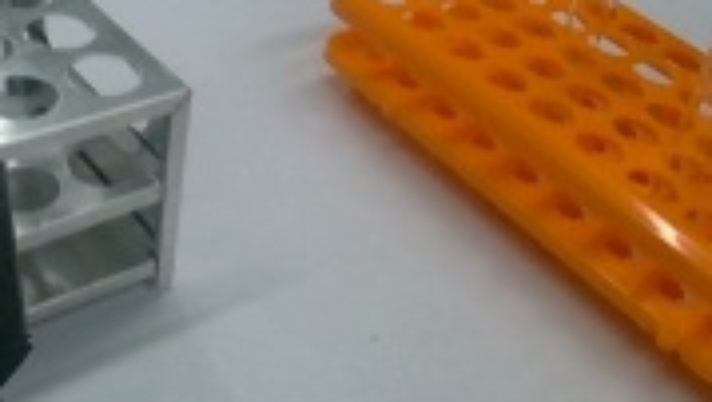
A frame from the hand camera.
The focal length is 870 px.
> I'm trying to figure out if the spot at column 129, row 13 or the spot at column 519, row 328 is closer to the camera. Which? Reply in plain English.
In the comparison between the spot at column 129, row 13 and the spot at column 519, row 328, the closer to the camera is the spot at column 519, row 328.
> Tell me which of the spot at column 554, row 113 and the spot at column 81, row 380 sits nearer to the lens. Reply in plain English.
Depth-wise, of the spot at column 554, row 113 and the spot at column 81, row 380, the nearer is the spot at column 81, row 380.
> How much distance lies between the spot at column 188, row 216 and the spot at column 554, row 113, point to point? Reply in plain English.
Between the spot at column 188, row 216 and the spot at column 554, row 113, the distance is 13.6 centimeters.
> Camera-to-spot at column 188, row 216 range? Reply in plain English.
The distance between the lens and the spot at column 188, row 216 is 30.0 centimeters.
> Of the spot at column 21, row 400 and the spot at column 224, row 145, which has the smaller depth? Reply in plain English.
In the comparison between the spot at column 21, row 400 and the spot at column 224, row 145, the closer to the camera is the spot at column 21, row 400.
